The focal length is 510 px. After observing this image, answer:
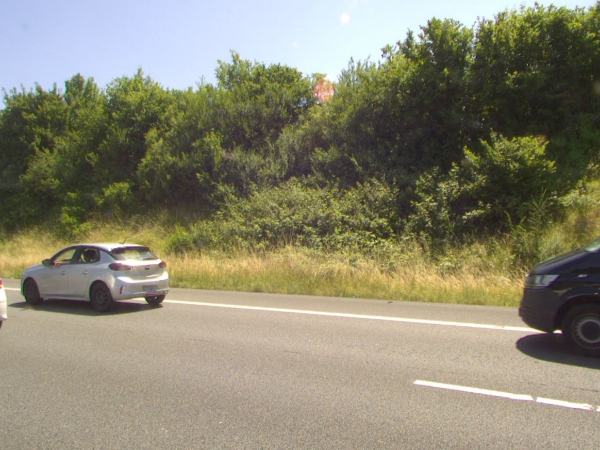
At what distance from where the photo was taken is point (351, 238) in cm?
1824

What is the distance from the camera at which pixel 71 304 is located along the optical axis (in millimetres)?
11937

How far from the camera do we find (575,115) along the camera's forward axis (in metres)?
22.3

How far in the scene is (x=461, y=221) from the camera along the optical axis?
1758cm

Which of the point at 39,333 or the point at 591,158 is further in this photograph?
the point at 591,158

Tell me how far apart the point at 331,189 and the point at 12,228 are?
2334 cm

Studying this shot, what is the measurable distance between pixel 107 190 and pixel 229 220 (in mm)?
10879

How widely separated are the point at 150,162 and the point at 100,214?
13.9ft

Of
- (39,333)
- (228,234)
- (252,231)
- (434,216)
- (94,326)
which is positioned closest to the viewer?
(39,333)

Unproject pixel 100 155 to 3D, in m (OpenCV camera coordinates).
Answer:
(-13.86, -4.62, 34.66)

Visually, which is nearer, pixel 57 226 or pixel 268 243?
pixel 268 243

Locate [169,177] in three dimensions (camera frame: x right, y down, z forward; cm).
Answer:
(-726, -256, 2789)

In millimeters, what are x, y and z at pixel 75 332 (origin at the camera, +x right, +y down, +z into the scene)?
(-3737, 1722, 8227)

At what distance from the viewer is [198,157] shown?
2711 centimetres

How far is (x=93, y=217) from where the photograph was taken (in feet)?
98.6

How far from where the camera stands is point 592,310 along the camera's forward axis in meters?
6.51

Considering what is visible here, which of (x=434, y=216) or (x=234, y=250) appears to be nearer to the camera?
(x=434, y=216)

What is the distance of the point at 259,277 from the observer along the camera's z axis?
619 inches

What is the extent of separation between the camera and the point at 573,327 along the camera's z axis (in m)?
6.59

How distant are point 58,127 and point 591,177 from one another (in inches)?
1357

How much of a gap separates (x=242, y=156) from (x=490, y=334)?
797 inches

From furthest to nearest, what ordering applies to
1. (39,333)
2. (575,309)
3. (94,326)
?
(94,326) → (39,333) → (575,309)

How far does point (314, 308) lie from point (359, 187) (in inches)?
438
